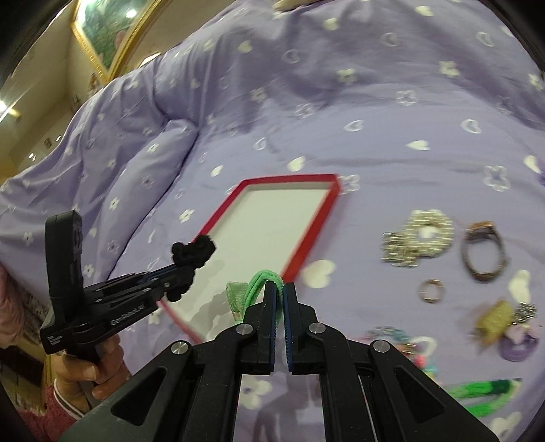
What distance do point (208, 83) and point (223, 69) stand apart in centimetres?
8.6

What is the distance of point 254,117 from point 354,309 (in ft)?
1.72

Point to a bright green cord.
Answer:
(484, 391)

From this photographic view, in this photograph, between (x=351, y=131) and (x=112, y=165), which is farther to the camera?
(x=112, y=165)

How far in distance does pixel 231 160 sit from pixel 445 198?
19.55 inches

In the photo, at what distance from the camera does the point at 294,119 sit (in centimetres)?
45.0

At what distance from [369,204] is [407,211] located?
0.180ft

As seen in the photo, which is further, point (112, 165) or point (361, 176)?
point (112, 165)

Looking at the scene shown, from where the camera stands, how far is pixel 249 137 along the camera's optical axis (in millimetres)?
532

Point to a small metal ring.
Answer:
(432, 291)

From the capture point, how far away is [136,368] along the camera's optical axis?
0.25 m

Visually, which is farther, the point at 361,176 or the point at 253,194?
the point at 253,194

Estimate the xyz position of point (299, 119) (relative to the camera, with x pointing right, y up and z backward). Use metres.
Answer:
(0.055, 0.272, -0.445)

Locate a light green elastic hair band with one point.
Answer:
(254, 289)

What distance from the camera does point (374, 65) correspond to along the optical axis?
0.31m

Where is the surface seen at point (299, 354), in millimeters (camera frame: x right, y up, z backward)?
(8, -43, -66)

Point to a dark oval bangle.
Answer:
(482, 252)

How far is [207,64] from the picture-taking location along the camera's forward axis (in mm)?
456

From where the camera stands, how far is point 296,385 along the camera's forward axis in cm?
15.4

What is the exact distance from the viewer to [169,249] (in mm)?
427

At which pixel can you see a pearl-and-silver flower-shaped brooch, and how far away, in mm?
(421, 236), 192 mm

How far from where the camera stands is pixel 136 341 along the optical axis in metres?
0.29
